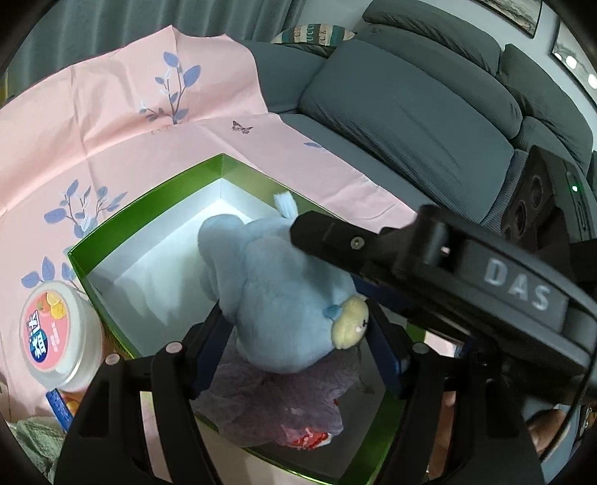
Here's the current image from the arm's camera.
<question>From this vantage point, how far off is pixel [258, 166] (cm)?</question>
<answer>About 36.9 cm.</answer>
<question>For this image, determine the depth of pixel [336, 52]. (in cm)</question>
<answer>It's 56.6 cm away.</answer>
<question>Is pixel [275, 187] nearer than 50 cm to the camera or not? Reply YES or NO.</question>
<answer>YES.</answer>
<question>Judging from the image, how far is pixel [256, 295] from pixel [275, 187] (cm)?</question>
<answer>I get 15.5 cm.</answer>
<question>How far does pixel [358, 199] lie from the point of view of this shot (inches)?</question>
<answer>That's 15.7 in.</answer>
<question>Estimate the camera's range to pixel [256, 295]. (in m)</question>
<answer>0.097 m or so.</answer>
